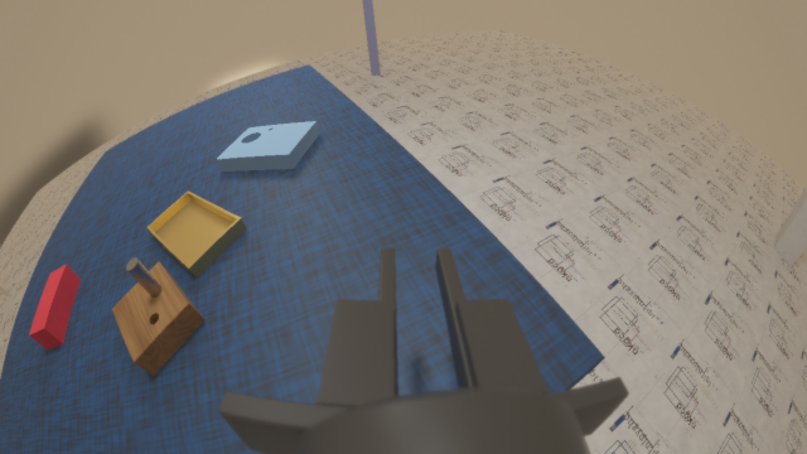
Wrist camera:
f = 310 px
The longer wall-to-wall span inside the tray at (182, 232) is 10.2 cm.
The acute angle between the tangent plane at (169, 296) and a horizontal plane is 0°.
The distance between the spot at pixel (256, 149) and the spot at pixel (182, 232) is 11.9 cm.
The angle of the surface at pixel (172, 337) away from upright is 0°.
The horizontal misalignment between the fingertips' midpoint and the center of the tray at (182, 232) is 21.9 cm.
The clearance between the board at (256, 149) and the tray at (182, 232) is 5.0 cm.
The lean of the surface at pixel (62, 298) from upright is 1°.
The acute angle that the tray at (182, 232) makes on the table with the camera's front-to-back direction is 58°.
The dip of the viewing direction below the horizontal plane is 44°.
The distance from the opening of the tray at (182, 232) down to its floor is 0.9 cm.
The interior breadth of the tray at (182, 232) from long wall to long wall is 5.4 cm.
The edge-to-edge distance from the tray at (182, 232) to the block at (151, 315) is 1.4 cm.
